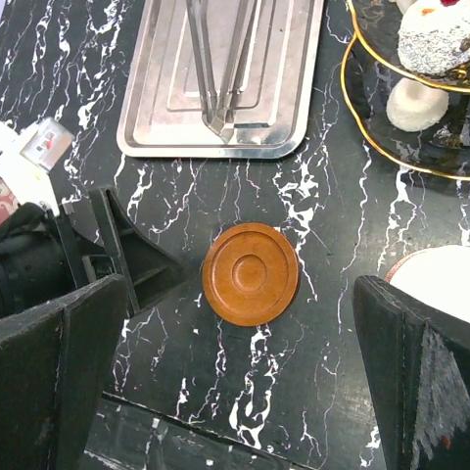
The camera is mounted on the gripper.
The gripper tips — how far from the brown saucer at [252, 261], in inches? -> 10.5
